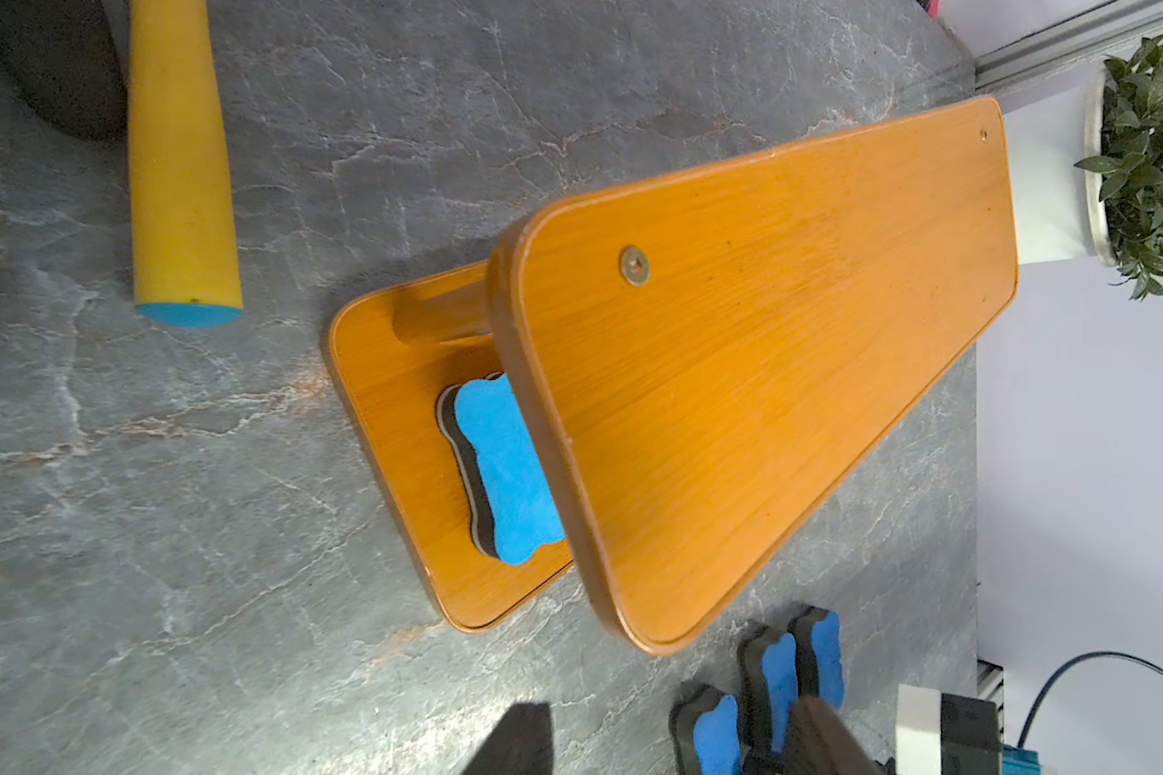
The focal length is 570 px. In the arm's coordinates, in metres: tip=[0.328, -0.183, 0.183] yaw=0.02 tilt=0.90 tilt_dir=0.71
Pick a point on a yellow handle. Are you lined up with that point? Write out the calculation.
Yellow handle: at (187, 256)
Spot straight below the gripper: (357, 571)
Error right in the picture ≈ -0.054 m
Error up in the picture ≈ 0.096 m
Picture right, in the arm's axes = (cos(yaw), sin(yaw)) = (cos(0.02), sin(0.02)) = (1.000, 0.020)
Picture up, in the arm's axes = (-sin(yaw), cos(yaw)) = (-0.020, 1.000)
Move = error right × picture right + error up × picture up = -0.054 × (1.000, 0.020) + 0.096 × (-0.020, 1.000) = (-0.056, 0.095) m
New position = tip + move = (0.328, -0.183) + (-0.056, 0.095) = (0.272, -0.088) m
Distance to move = √((-0.056)² + 0.095²) = 0.110 m
Lined up (within 0.02 m)? 0.110 ≥ 0.02, so no
